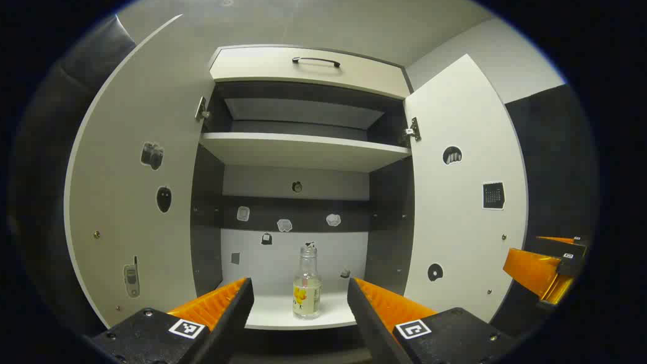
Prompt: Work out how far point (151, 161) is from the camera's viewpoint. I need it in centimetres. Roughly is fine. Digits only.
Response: 18

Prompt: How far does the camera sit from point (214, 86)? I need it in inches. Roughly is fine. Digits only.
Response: 14

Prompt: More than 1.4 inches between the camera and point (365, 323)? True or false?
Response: true

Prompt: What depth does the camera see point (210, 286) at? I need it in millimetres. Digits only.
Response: 376

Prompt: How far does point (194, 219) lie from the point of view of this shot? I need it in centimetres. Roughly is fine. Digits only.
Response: 33

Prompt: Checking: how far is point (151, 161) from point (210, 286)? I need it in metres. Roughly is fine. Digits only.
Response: 0.40

